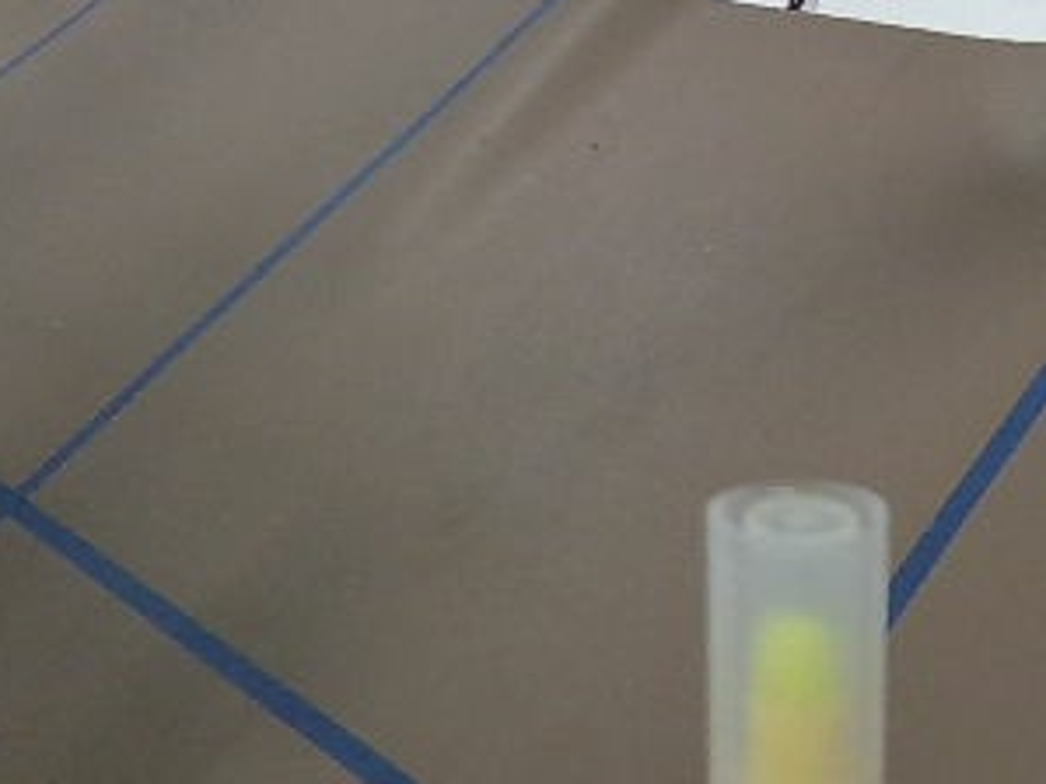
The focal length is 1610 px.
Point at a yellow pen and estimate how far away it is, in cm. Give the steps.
Location: (799, 554)
Edge pixels: (711, 773), (879, 773)
Size in the image = 879 − 711 = 168 px
True size ≈ 1.5 cm
Distance from the camera = focal length × true size ÷ size in the image = 1610 × 1.5 ÷ 168 = 14.4 cm
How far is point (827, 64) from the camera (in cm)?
75.1
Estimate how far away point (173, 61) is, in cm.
101.0
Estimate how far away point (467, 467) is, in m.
0.634
